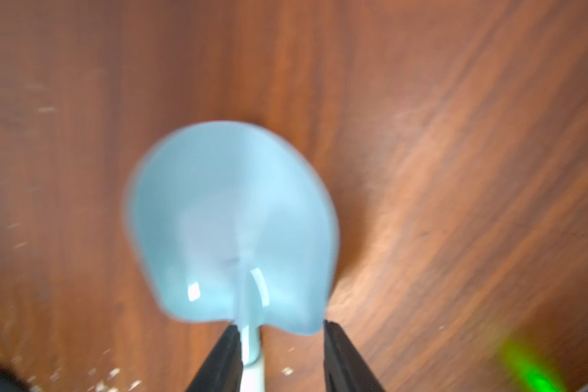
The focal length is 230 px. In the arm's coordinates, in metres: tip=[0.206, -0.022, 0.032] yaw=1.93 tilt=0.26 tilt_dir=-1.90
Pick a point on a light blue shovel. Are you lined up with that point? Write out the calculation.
Light blue shovel: pixel (232, 217)
Spot straight below the gripper: (286, 300)
Error right in the image ≈ -0.025 m
Error up in the image ≈ 0.041 m
Image right, in the arm's axes = (cos(yaw), sin(yaw)) = (cos(1.93), sin(1.93)) = (-0.352, 0.936)
Image up, in the arm's axes = (-sin(yaw), cos(yaw)) = (-0.936, -0.352)
Move = error right × image right + error up × image up = -0.025 × (-0.352, 0.936) + 0.041 × (-0.936, -0.352) = (-0.030, -0.038) m
Goal = tip + move = (0.206, -0.022) + (-0.030, -0.038) = (0.176, -0.060) m
Length of the move = √((-0.030)² + (-0.038)²) = 0.048 m
Lined up (within 0.02 m)? 0.048 ≥ 0.02, so no
